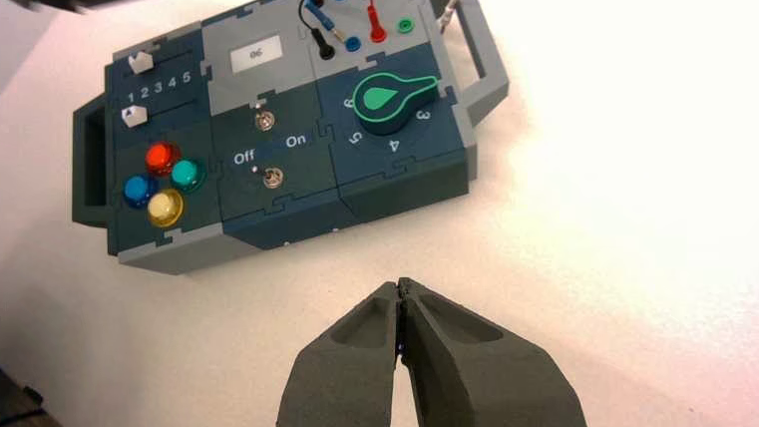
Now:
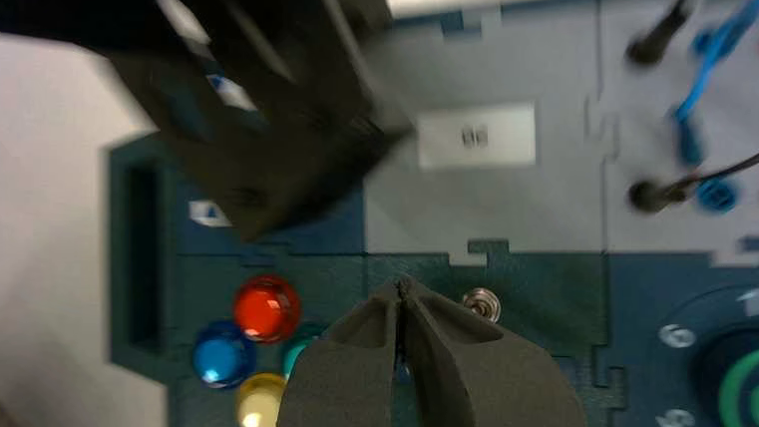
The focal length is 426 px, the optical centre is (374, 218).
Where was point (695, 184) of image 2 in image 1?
[342, 43]
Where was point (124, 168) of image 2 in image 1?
[84, 119]
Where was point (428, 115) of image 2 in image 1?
[234, 51]
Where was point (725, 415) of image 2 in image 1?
[354, 110]
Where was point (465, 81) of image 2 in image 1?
[248, 33]
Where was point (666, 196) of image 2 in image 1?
[329, 46]
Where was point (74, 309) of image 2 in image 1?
[51, 262]
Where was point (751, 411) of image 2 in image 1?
[363, 104]
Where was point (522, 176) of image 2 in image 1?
[277, 62]
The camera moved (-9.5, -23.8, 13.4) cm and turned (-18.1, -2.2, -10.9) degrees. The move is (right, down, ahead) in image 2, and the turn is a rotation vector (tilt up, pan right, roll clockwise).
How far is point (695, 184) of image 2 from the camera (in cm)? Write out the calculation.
Match in image 1: (342, 43)
Lens distortion: small
Without the rotation = (342, 43) rotated by (18.1, 2.2, 10.9) degrees = (409, -146)
Shift in y = -146 - 184 = -330 px
Pixels from centre = -146 - 218 = -364 px
Depth = (focal length * move down - pixels from centre * move ahead) / shift = (426 * (-23.8) - (-364) * 13.4) / (-330) = (-10138.8 - (-4877.6)) / (-330) = -5261.2 / (-330) = 15.9 cm
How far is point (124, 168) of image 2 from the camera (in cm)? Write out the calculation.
Match in image 1: (84, 119)
Lens distortion: small
Without the rotation = (84, 119) rotated by (18.1, 2.2, 10.9) degrees = (104, -97)
Shift in y = -97 - 168 = -265 px
Pixels from centre = -97 - 218 = -315 px
Depth = (focal length * move down - pixels from centre * move ahead) / shift = (426 * (-23.8) - (-315) * 13.4) / (-265) = (-10138.8 - (-4221)) / (-265) = -5917.8 / (-265) = 22.3 cm
